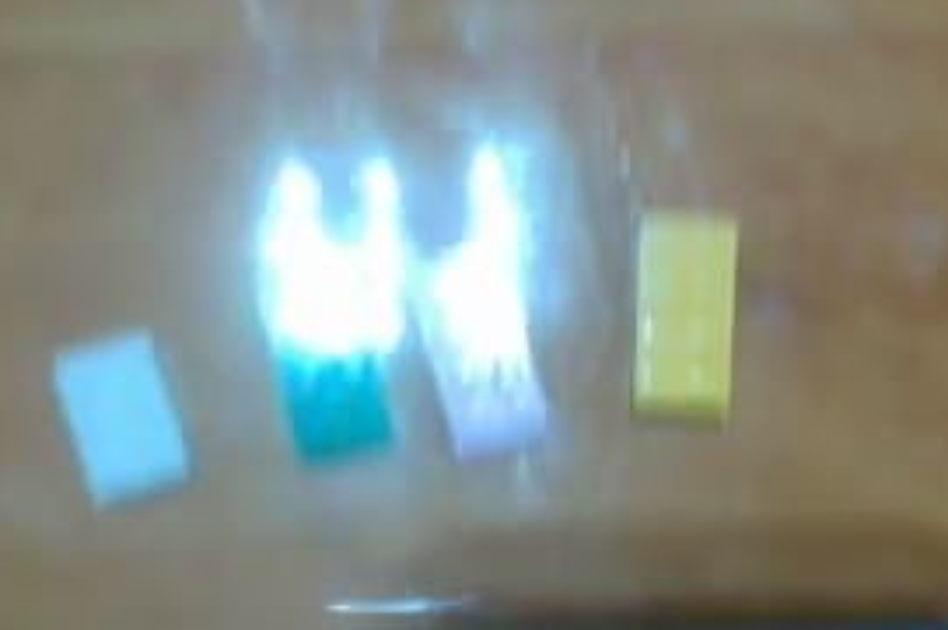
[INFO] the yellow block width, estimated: 1.6 cm
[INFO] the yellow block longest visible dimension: 3.5 cm
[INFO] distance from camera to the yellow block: 26.3 cm
